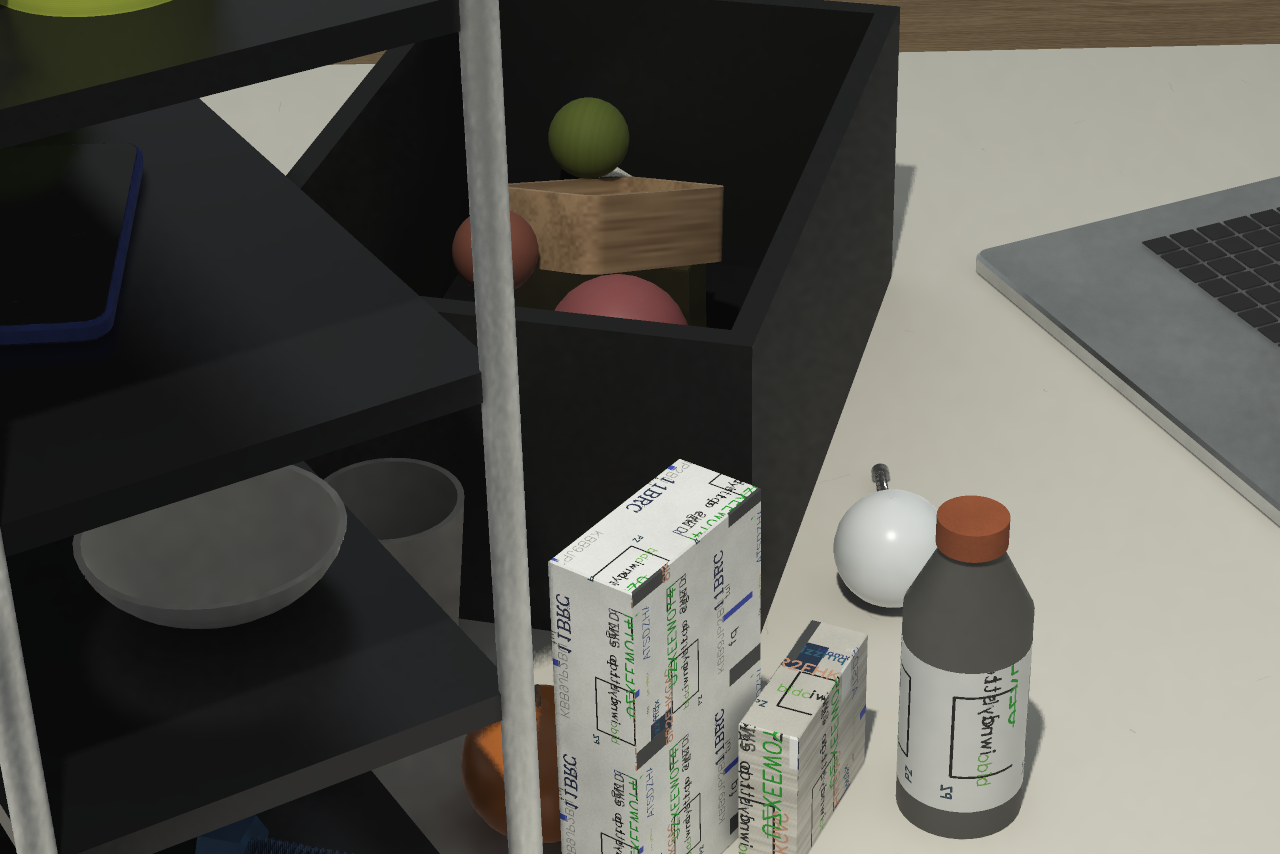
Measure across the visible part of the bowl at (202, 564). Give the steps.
Actual size ~ 10.0 cm
Opposite edges: (104, 597), (346, 518)
Size in pixels = sqrt((346 - 104)**2 + (597 - 518)**2) = 255 px
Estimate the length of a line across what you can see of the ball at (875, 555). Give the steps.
Actual size ~ 5.5 cm
Opposite edges: (854, 593), (912, 493)
Size in pixels = sqrt((912 - 854)**2 + (593 - 493)**2) = 116 px
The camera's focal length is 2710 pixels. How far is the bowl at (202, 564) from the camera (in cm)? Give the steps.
Distance from the camera = focal length * actual size / size in pixels = 2710 * 10.0 / 255 = 106.3 cm
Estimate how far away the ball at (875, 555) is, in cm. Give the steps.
Distance from the camera = focal length * actual size / size in pixels = 2710 * 5.5 / 116 = 128.5 cm
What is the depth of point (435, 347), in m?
0.95
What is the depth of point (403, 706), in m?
1.00
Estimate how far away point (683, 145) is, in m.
1.56
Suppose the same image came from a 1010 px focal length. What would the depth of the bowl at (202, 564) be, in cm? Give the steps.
Distance from the camera = focal length * actual size / size in pixels = 1010 * 10.0 / 255 = 39.6 cm
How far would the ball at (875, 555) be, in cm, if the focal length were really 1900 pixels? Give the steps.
Distance from the camera = focal length * actual size / size in pixels = 1900 * 5.5 / 116 = 90.1 cm
